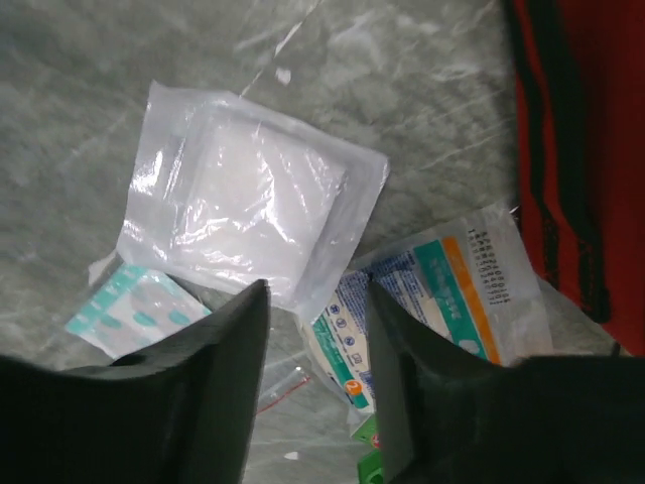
Query: Looking from the camera, where would a wedge on the teal-and-orange printed packet @ column 443, row 292 stop it from drifting sideways into the white gauze packet @ column 246, row 207, right or left?
Options: left | right
Result: left
Query: Seen from the camera, does reaching the teal-and-orange printed packet @ column 443, row 292 from its right put the hand between the white gauze packet @ column 246, row 207 and the teal-and-orange printed packet @ column 443, row 292?
Options: yes | no
Result: no
Query: Reading the image line by line, starting at the top like a page of text, which of the white gauze packet @ column 246, row 207 or the teal-and-orange printed packet @ column 443, row 292 comes earlier?
Options: the white gauze packet | the teal-and-orange printed packet
Result: the white gauze packet
